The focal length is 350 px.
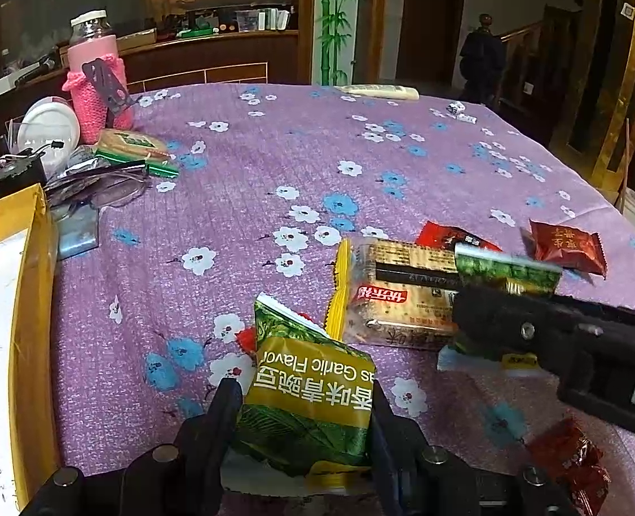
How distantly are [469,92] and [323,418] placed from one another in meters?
3.488

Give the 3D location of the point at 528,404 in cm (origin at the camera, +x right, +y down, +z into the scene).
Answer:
(11.5, 7.4, 14.8)

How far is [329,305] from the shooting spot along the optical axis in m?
0.190

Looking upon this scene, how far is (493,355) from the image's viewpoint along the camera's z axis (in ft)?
0.415

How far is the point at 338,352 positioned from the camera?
0.355 ft

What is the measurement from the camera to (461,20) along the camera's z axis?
12.250 ft

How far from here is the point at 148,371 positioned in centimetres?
14.9

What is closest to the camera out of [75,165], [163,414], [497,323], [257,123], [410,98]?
[497,323]

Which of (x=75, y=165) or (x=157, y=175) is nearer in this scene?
(x=75, y=165)

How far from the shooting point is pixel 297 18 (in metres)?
0.946

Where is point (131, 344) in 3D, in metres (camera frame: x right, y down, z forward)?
(-0.099, 0.044, 0.160)

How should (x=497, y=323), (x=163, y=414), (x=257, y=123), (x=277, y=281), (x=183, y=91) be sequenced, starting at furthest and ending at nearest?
(x=183, y=91), (x=257, y=123), (x=277, y=281), (x=163, y=414), (x=497, y=323)

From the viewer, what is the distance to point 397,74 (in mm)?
4186

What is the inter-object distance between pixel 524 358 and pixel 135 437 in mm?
172

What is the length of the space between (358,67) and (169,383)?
1.344m

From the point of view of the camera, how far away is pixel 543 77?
2402 millimetres

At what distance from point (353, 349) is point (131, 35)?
118.3 cm

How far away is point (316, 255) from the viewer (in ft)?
0.733

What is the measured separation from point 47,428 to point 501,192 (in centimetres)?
41.1

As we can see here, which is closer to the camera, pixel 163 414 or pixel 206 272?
pixel 163 414

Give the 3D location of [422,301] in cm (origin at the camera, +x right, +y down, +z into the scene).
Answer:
(5.5, 2.2, 17.6)

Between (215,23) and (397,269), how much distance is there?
1.232 metres
